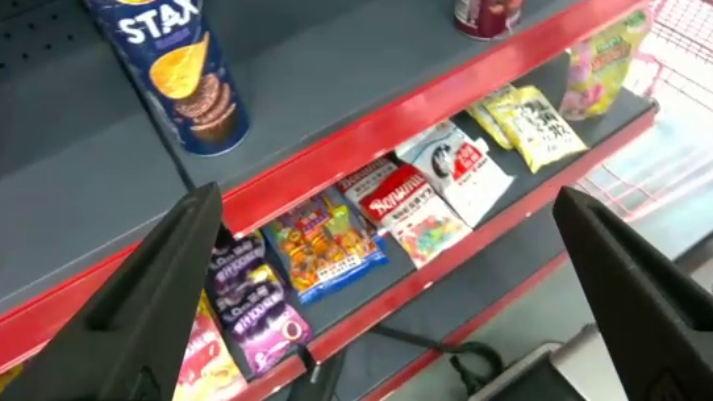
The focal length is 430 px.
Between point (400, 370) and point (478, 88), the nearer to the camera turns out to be point (478, 88).
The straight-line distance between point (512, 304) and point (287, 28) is one hundred three centimetres.
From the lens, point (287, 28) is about forty-eight centimetres away.
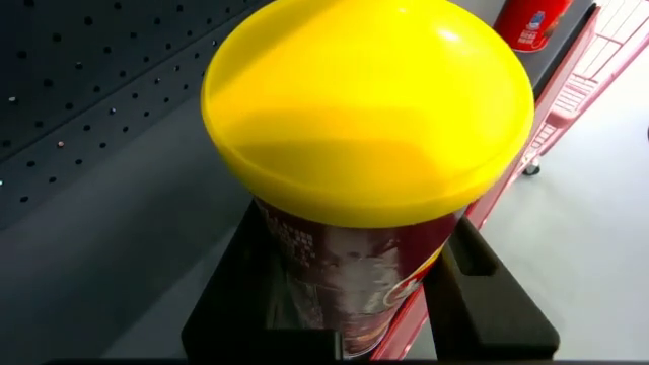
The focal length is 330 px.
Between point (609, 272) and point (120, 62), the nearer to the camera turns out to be point (120, 62).
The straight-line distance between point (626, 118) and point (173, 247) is two hundred two centimetres.
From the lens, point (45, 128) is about twenty-eight centimetres away.
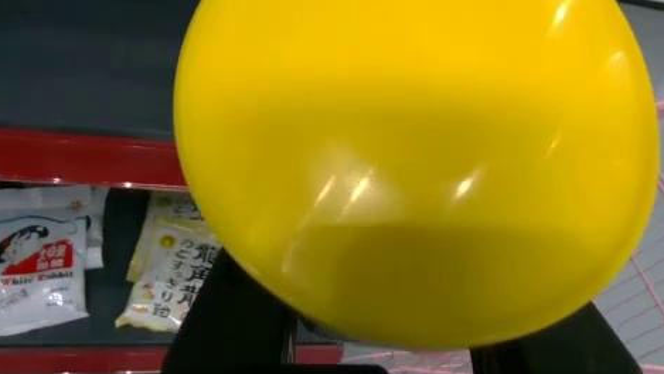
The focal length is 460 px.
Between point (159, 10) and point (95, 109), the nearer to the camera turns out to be point (95, 109).
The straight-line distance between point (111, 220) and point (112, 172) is forty-seven centimetres.
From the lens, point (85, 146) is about thirty-five centimetres away.
